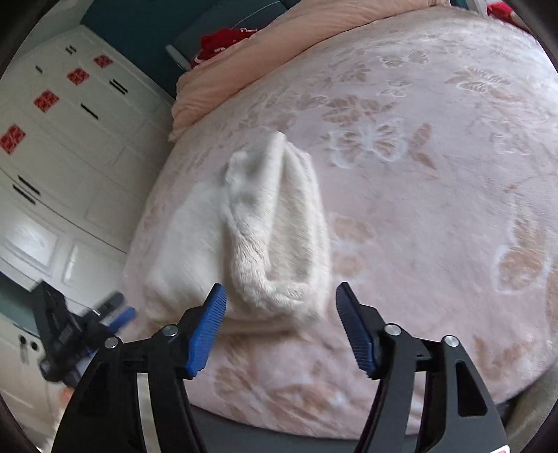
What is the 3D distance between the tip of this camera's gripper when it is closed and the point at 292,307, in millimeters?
49

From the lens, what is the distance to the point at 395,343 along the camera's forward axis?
6.4cm

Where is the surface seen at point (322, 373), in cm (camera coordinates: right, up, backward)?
(4.1, -12.6, -16.7)

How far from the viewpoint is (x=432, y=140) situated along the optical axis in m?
0.203

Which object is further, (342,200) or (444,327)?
(342,200)

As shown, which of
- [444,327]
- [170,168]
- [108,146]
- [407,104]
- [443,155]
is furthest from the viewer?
[108,146]

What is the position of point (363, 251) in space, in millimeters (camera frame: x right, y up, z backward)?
(83, -16, -202)

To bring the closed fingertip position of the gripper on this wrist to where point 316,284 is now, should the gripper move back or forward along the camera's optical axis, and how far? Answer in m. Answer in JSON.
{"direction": "forward", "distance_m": 0.053}

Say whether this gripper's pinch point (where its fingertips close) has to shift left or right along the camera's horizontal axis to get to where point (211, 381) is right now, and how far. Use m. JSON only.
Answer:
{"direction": "left", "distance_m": 0.088}

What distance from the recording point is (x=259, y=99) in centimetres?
58.0

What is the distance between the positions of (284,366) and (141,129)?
1.852 m

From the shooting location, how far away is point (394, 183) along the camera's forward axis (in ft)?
0.701

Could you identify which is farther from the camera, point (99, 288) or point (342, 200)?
point (99, 288)

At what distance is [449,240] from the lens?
0.507 feet

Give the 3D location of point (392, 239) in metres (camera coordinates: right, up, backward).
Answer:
(0.110, -0.004, -0.190)

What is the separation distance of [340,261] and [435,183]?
0.136 m

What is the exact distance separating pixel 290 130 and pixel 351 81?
0.613 feet

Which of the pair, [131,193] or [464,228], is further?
[131,193]

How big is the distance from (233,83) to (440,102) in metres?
0.802

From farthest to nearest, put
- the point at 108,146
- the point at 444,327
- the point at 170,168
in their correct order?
the point at 108,146, the point at 170,168, the point at 444,327

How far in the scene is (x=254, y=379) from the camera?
19.9 cm

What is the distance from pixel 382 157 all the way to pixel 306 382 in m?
0.267

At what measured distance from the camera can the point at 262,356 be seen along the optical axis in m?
0.205

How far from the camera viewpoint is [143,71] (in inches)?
52.17

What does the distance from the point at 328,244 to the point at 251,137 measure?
0.358 metres

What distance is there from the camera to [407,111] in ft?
0.804

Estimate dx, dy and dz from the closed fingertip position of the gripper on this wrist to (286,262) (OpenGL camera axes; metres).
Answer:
(0.007, 0.012, -0.066)
